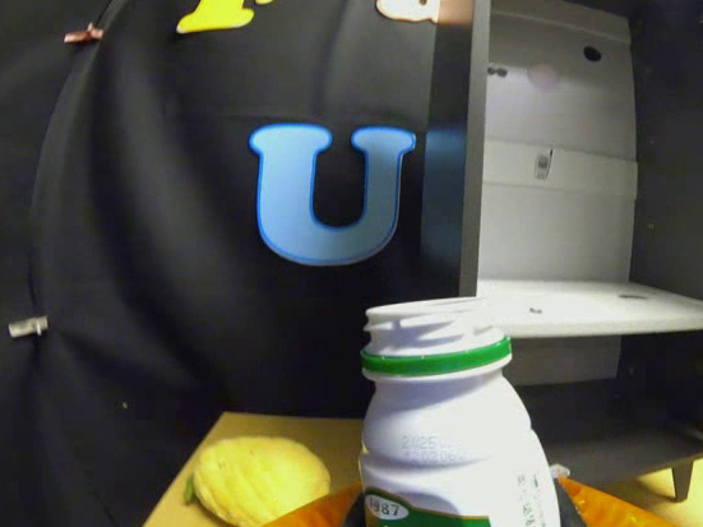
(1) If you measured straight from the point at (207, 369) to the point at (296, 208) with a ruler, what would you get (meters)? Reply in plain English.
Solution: Going straight from the point at (207, 369) to the point at (296, 208) covers 0.422 meters.
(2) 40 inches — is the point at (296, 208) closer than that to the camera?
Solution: yep
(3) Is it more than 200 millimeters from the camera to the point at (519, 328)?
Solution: yep
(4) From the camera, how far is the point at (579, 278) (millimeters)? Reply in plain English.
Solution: From the lens, the point at (579, 278) is about 613 millimeters away.
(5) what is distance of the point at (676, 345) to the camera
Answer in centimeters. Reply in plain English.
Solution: Seen from the camera, the point at (676, 345) lies at a depth of 43.4 centimeters.
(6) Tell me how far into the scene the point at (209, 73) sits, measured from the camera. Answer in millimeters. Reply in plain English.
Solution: In this image, the depth of the point at (209, 73) is roughly 761 millimeters.
